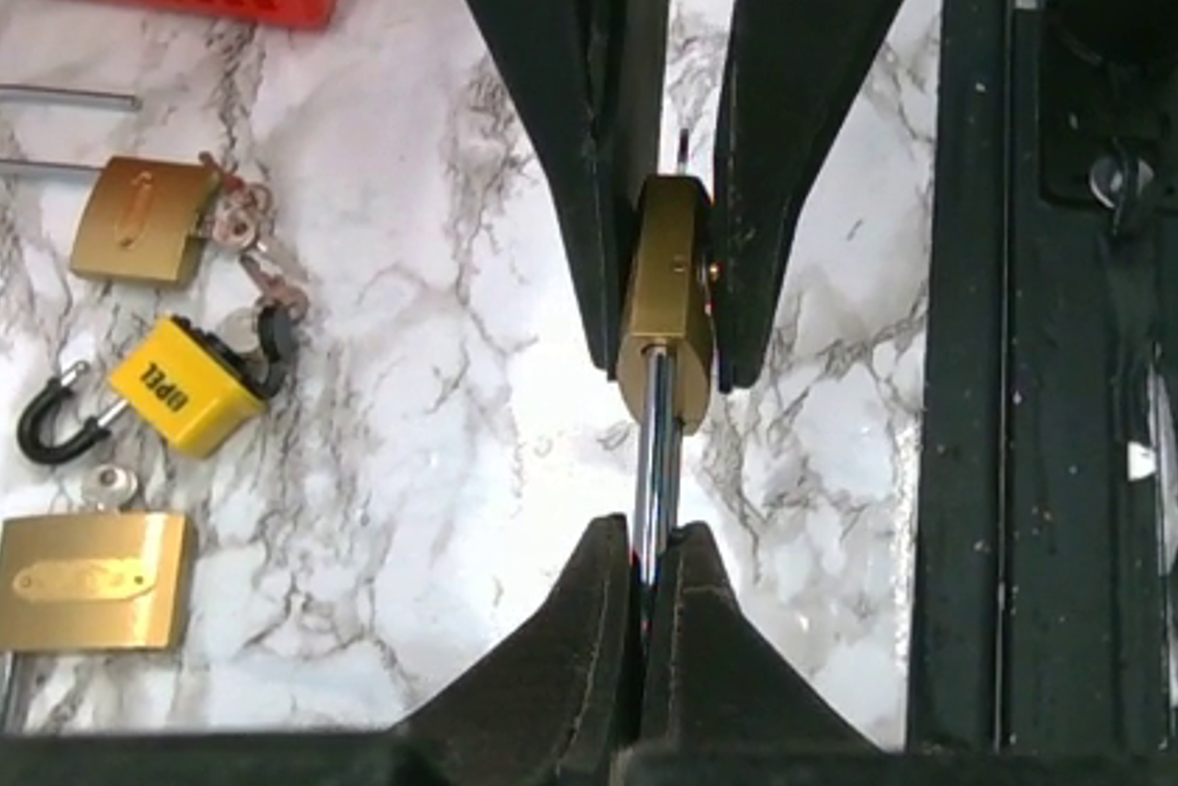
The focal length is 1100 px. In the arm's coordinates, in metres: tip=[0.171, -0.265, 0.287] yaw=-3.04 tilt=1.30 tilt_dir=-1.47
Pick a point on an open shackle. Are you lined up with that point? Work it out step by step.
Open shackle: pixel (34, 166)
Going straight down, the gripper lands at: (654, 548)
Error right in the picture ≈ -0.274 m
Error up in the picture ≈ 0.244 m
Picture right, in the arm's axes = (cos(yaw), sin(yaw)) = (cos(-3.04), sin(-3.04)) = (-0.995, -0.101)
Picture up, in the arm's axes = (-sin(yaw), cos(yaw)) = (0.101, -0.995)
Move = error right × picture right + error up × picture up = -0.274 × (-0.995, -0.101) + 0.244 × (0.101, -0.995) = (0.297, -0.215) m
New position = tip + move = (0.171, -0.265) + (0.297, -0.215) = (0.468, -0.480) m
Length of the move = √(0.297² + (-0.215)²) = 0.367 m
Lined up (within 0.02 m)? 0.367 ≥ 0.02, so no
